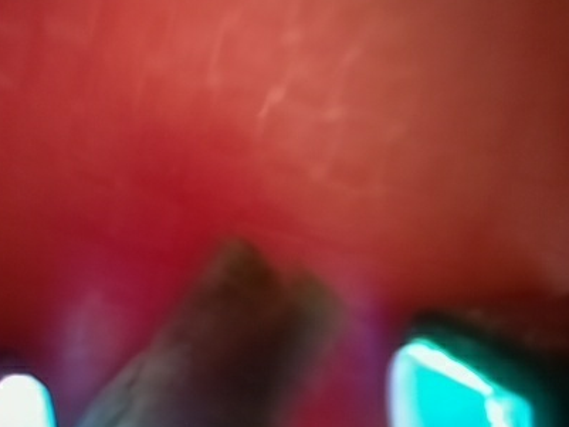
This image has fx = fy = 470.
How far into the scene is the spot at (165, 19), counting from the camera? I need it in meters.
0.065 m

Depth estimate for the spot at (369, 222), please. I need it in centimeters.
7.1 cm

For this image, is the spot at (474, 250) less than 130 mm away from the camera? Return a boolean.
true

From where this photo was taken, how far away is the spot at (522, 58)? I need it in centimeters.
7.1 cm

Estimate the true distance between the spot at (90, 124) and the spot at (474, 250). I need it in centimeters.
6.0 cm

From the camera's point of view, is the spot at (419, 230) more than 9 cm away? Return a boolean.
false

